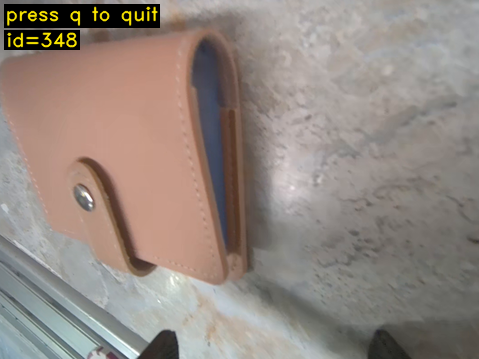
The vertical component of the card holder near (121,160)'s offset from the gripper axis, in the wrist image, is 4.7 centimetres up.
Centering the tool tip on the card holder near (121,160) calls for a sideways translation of 4.8 centimetres to the left.
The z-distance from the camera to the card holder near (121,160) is 9.7 centimetres.
